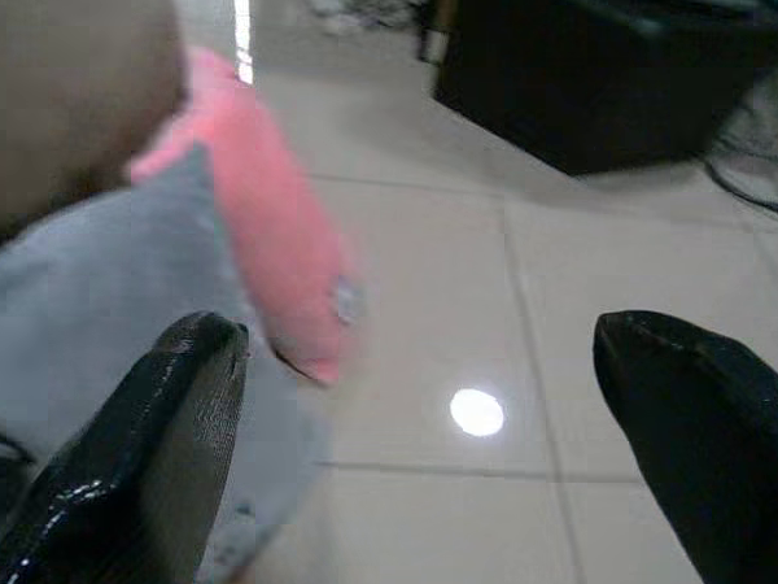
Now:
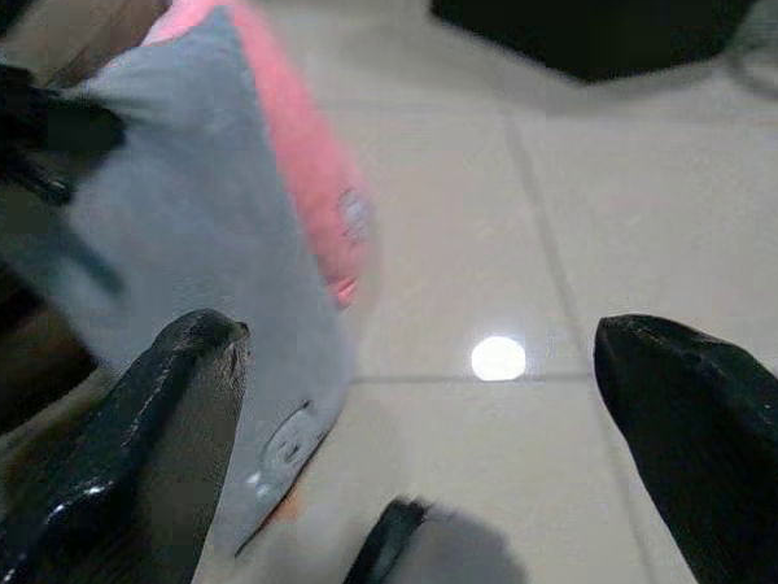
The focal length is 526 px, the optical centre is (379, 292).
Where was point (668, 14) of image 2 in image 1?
[654, 120]
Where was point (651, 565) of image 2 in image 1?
out of view
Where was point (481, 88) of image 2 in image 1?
[476, 171]
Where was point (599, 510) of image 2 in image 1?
out of view
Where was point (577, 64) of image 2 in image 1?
[568, 155]
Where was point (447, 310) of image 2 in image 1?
[427, 395]
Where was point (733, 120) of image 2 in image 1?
[710, 222]
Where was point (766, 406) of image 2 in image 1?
on the gripper
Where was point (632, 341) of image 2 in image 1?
on the gripper
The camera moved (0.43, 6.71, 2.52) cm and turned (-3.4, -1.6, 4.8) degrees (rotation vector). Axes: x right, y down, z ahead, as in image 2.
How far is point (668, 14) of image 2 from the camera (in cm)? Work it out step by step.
In image 1: (654, 120)
Lens distortion: small
Corrected for the turn = (654, 120) rotated by (3.4, 1.6, -4.8) degrees = (662, 58)
Parallax in y = 58 - 14 = 44 px
Pixels from centre = 58 - 292 = -234 px
Depth = (focal length * move down - pixels from centre * move ahead) / parallax = (526 * 6.71 - (-234) * 2.52) / 44 = (3529.46 - (-589.68)) / 44 = 4119.14 / 44 = 93.6 cm
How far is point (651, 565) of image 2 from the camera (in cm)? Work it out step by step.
In image 1: out of view, so can't triangulate
Depth ≈ 52.9 cm
